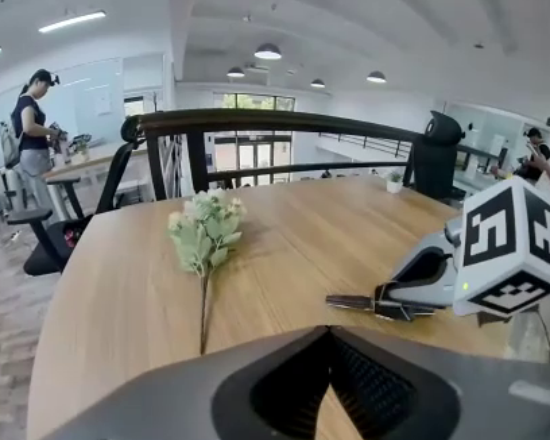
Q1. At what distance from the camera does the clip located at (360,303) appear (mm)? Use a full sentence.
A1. In camera coordinates, the clip located at (360,303) has a depth of 258 mm.

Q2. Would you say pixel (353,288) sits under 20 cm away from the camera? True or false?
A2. False

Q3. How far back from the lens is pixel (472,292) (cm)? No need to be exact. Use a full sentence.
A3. The z-distance from the camera to pixel (472,292) is 10 cm.

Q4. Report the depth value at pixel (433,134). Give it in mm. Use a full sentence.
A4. Pixel (433,134) has a depth from the camera of 784 mm.

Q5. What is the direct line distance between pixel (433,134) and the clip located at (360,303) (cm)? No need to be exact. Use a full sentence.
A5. The segment joining pixel (433,134) and the clip located at (360,303) has a length of 102 cm.

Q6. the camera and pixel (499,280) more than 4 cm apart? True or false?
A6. True

